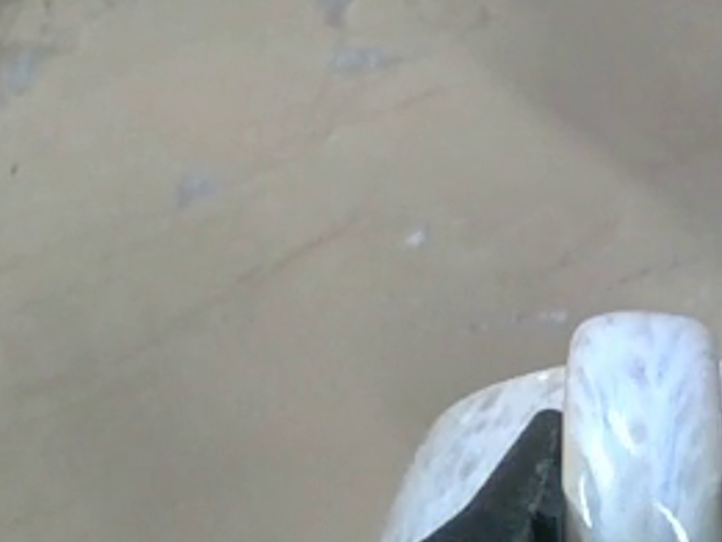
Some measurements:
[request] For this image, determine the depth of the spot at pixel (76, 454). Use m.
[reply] 0.359
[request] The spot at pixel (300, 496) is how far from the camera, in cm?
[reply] 32.3
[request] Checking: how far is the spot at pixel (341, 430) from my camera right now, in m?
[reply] 0.331
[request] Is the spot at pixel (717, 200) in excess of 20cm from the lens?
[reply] yes
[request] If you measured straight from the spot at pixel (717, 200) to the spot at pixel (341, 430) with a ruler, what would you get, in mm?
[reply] 122
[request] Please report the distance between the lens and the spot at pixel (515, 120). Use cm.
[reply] 37.8
